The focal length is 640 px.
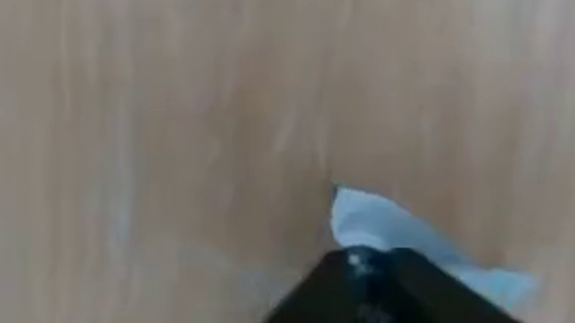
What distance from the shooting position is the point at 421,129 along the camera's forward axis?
9.9cm

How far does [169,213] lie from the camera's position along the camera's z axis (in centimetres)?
10.4

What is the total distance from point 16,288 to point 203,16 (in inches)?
2.21

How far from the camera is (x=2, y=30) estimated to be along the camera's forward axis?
3.86 inches

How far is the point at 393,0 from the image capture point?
9.4 cm

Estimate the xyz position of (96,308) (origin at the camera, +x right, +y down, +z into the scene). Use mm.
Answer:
(-32, 25, 109)

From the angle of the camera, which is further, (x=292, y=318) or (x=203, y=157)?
(x=203, y=157)

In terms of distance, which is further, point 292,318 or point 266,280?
point 266,280

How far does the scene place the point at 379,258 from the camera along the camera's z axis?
0.334 feet

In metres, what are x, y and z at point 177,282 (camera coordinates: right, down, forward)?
(-0.018, 0.020, 0.107)

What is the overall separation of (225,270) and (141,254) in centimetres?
1.4

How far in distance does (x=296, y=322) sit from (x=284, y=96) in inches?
1.47

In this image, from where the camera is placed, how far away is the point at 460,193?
3.98 inches

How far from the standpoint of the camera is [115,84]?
99 mm

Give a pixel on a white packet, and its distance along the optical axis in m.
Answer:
[431, 244], 0.104 m

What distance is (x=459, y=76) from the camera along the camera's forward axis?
0.097 metres

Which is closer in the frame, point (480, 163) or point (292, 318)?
point (292, 318)
